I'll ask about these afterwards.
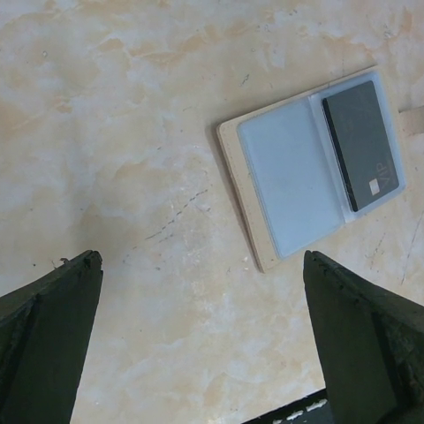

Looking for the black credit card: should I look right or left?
right
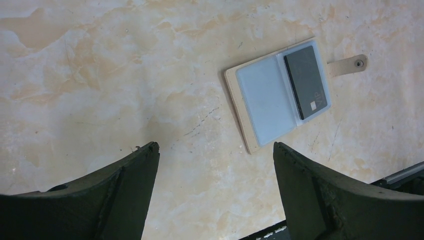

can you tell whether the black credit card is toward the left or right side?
right
